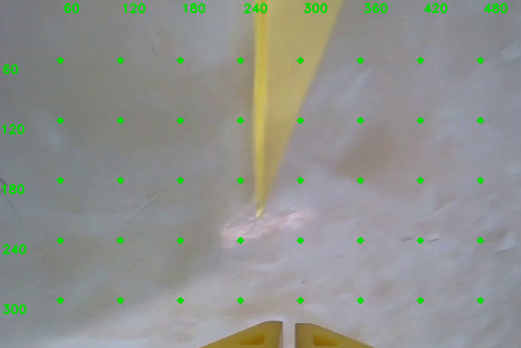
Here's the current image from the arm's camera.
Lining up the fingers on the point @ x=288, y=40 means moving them 1 mm left and 70 mm up.
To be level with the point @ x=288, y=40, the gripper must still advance 40 mm.
